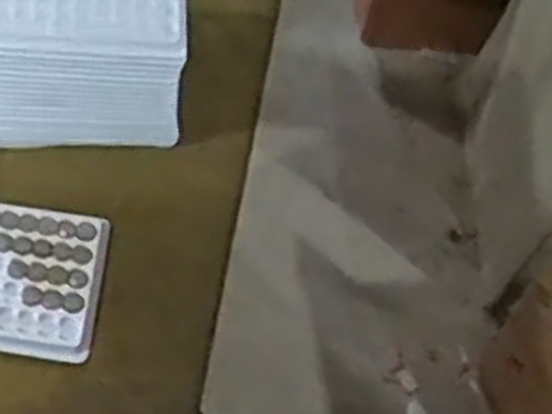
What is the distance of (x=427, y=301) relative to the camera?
5.160ft

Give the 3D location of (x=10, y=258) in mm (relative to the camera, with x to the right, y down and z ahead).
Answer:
(-154, 31, 540)

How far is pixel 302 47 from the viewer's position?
1784 millimetres

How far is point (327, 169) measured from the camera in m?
1.62

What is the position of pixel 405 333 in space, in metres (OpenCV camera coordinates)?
(0.185, 0.187, 1.532)

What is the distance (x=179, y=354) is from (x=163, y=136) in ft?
0.45

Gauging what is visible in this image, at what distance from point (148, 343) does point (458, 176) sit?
1.23m

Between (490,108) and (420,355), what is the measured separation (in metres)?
0.50

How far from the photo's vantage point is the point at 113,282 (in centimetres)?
56.7

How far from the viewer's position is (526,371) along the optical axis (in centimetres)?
126.4

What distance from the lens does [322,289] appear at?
1532 millimetres

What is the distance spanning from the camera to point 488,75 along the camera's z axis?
5.705ft

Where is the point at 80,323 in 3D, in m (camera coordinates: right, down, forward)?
(-0.109, 0.066, 0.528)

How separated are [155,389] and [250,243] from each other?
983mm

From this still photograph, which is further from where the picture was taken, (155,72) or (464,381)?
(464,381)

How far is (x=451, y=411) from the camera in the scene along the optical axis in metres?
1.44

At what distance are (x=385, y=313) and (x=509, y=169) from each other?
36.6 centimetres

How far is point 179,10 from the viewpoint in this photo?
54.6 centimetres

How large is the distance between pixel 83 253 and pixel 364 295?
1.03 metres
